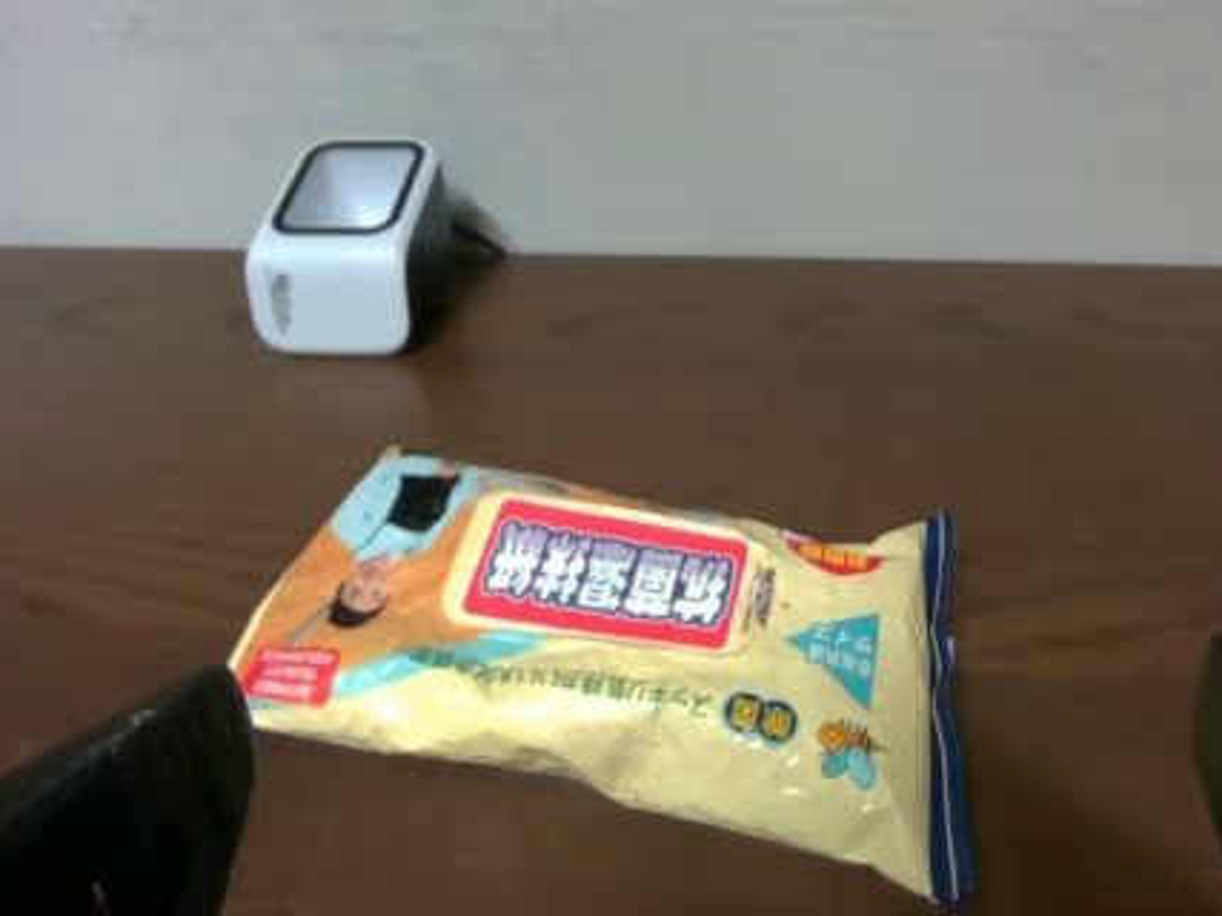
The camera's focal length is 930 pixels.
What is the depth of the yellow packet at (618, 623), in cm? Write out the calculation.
True size ≈ 20.0 cm
Edge pixels: (307, 545), (948, 707)
Apparent size = √((948 − 307)² + (707 − 545)²) = 661 px
Depth = focal length × true size / apparent size = 930 × 20.0 / 661 = 28.1 cm
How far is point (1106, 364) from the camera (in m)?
0.470
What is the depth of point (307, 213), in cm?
49.8
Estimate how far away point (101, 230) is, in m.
0.635
